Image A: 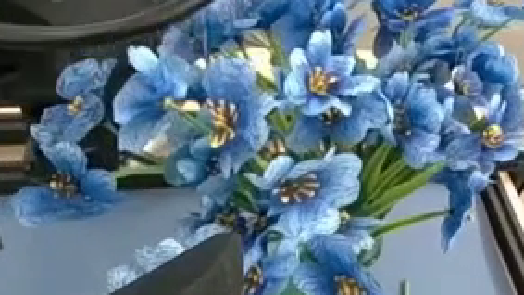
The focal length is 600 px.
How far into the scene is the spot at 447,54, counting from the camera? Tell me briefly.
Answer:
Depth: 262 mm.
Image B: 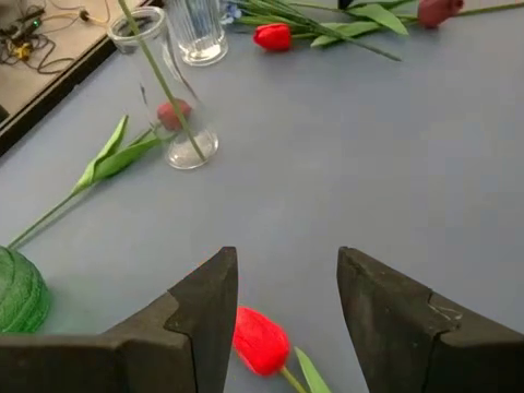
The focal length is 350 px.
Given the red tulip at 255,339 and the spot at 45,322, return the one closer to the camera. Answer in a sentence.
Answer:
The nearer one is the red tulip at 255,339.
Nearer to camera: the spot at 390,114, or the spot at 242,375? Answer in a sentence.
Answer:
I'd say the spot at 242,375.
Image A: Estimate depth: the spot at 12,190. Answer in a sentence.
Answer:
It's roughly 534 mm from the lens.
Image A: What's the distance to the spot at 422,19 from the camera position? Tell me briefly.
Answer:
Maybe 259 mm.
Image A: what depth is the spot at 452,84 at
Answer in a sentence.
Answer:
That's 258 mm.
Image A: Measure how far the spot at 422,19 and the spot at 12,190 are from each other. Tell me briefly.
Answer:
Roughly 396 mm in a straight line.
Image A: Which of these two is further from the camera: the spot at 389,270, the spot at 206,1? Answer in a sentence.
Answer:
I think the spot at 389,270.
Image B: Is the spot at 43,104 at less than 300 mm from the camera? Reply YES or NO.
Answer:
NO.
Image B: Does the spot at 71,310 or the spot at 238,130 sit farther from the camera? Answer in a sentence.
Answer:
The spot at 238,130 lies farther out.
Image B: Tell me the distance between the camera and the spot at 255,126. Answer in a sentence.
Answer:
The spot at 255,126 sits about 386 mm away.
